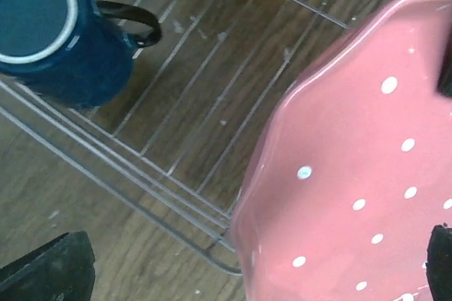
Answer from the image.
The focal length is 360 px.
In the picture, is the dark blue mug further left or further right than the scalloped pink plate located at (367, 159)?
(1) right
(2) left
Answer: 2
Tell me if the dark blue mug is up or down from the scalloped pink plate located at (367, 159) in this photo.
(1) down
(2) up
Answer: 2
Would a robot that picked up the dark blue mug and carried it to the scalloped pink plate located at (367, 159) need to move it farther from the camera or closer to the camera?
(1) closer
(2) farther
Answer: 1
